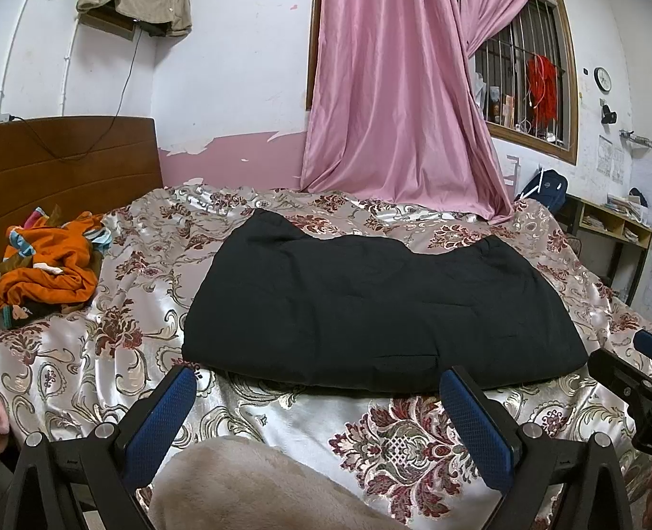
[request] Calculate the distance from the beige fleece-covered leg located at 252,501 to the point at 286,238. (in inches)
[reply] Around 13.4 inches.
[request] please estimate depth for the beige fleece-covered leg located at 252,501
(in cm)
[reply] Around 12.0 centimetres.
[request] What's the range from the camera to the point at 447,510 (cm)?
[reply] Around 19.8 centimetres.
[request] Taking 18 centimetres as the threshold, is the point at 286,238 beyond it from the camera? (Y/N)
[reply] Y.
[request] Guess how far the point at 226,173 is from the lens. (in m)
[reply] Around 1.514 metres.
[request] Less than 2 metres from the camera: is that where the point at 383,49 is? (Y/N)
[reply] Y.
